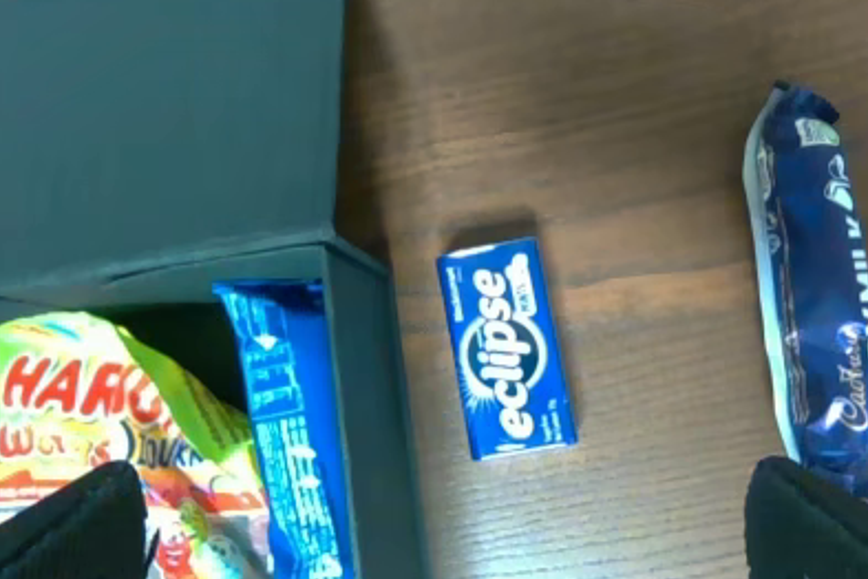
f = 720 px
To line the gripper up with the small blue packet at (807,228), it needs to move 128 mm to the right.
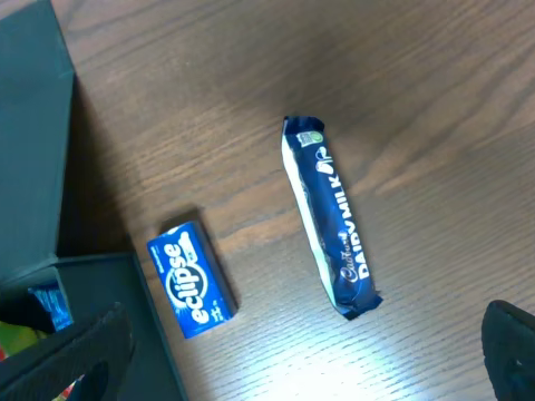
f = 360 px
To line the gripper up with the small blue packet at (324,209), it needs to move 15 mm to the right.
